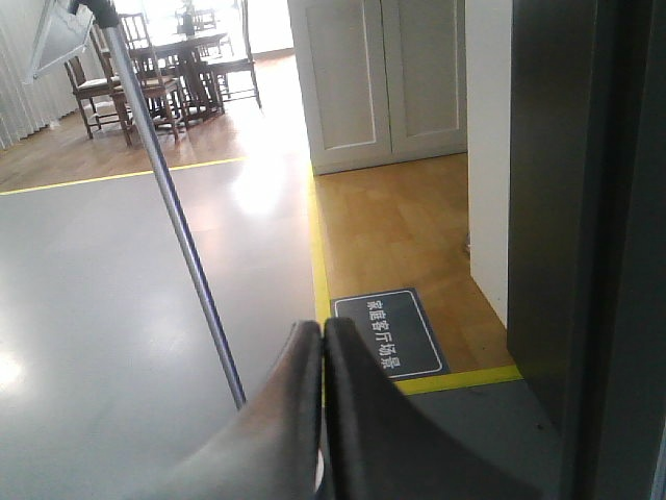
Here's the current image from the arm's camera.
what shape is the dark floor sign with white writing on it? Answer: Rectangular
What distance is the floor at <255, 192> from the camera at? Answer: about 9.6 feet
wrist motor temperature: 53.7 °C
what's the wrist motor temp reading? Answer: The wrist motor is at 53.7 °C.
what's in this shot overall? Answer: An indoor space with grey and wood flooring divided by yellow tape, a slanted metal pole, white cabinets, and a dining table with chairs in the back.
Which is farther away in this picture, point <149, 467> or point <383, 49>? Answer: point <383, 49>
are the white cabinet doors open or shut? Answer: Shut
